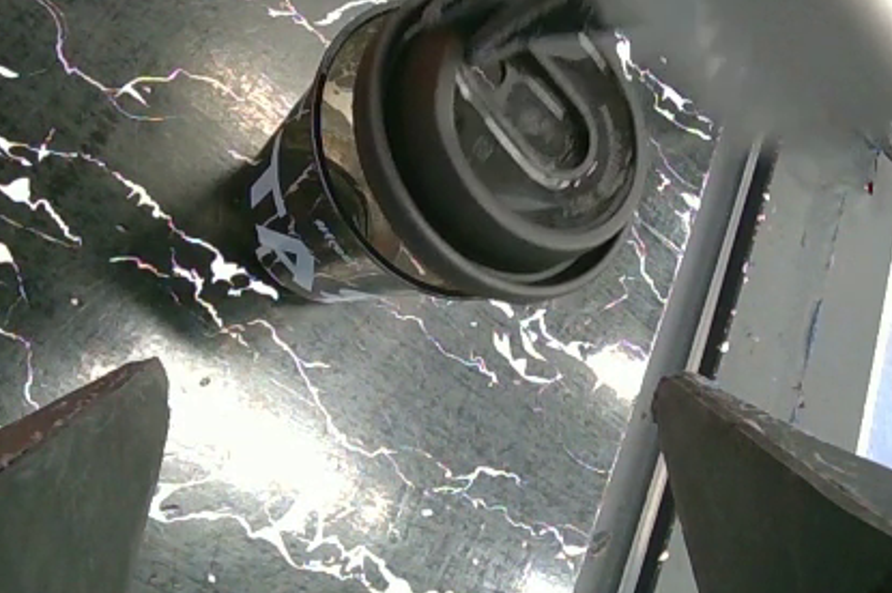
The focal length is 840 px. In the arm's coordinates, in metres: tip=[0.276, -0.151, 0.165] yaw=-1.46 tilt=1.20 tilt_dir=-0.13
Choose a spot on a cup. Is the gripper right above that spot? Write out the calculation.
Cup: pixel (448, 155)
Where the gripper would land: (175, 439)
Offset right in the picture ~ 0.020 m
Offset up in the picture ~ 0.057 m
Picture right, in the arm's axes = (cos(yaw), sin(yaw)) = (cos(-1.46), sin(-1.46)) = (0.111, -0.994)
Picture up, in the arm's axes = (-sin(yaw), cos(yaw)) = (0.994, 0.111)
Move = offset right * picture right + offset up * picture up = 0.020 * (0.111, -0.994) + 0.057 * (0.994, 0.111) = (0.059, -0.014) m
New position = tip + move = (0.276, -0.151) + (0.059, -0.014) = (0.335, -0.165) m
Length of the move = sqrt(0.059**2 + (-0.014)**2) = 0.061 m
Lined up (within 0.02 m)? 0.061 >= 0.02, so no
